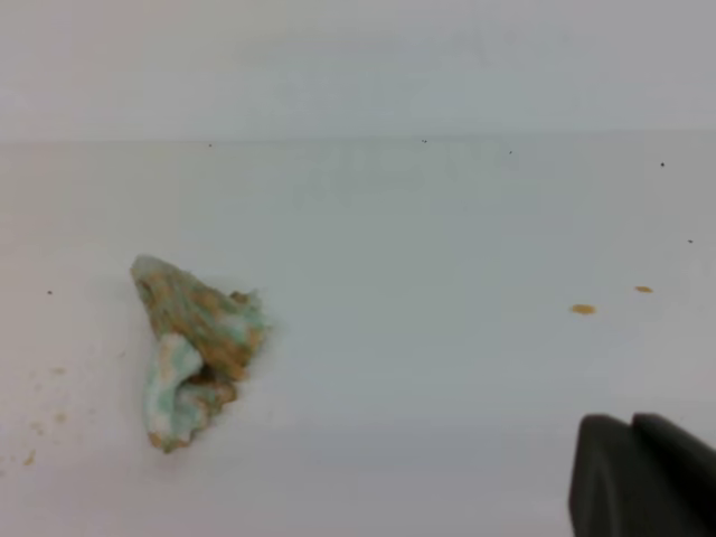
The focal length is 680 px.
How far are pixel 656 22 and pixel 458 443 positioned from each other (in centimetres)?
40.4

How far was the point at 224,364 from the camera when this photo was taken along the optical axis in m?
0.355

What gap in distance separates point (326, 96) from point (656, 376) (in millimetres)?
340

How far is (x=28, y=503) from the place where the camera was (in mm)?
305

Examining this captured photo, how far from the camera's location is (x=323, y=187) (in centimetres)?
53.0

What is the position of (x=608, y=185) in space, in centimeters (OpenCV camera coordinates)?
(20.5, -8.1, 53.5)

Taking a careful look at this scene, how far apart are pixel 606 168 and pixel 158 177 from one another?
0.358m

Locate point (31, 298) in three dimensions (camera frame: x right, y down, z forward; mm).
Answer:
(-188, 6, 410)

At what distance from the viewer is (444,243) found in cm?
47.5

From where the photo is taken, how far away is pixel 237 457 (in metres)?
0.330

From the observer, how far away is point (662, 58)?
0.567 m

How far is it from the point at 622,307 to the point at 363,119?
27.4 cm

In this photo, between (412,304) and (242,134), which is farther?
(242,134)

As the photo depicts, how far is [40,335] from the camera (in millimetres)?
387

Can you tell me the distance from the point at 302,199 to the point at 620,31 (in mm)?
291

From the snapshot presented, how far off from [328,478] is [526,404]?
115mm

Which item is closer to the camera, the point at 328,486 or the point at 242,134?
the point at 328,486

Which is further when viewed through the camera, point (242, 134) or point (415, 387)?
point (242, 134)

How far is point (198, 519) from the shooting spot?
0.999 feet

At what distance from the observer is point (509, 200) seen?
0.518 m

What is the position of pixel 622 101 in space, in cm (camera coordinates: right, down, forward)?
(23.7, -16.1, 58.9)
